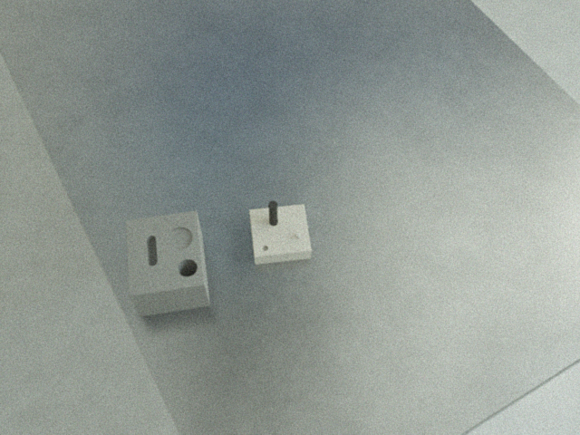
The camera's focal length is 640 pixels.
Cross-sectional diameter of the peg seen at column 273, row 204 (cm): 1.1
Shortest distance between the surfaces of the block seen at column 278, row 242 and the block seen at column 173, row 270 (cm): 6.0
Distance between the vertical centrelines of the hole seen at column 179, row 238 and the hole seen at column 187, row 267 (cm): 4.0
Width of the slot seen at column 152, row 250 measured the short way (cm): 1.1
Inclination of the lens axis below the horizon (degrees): 59
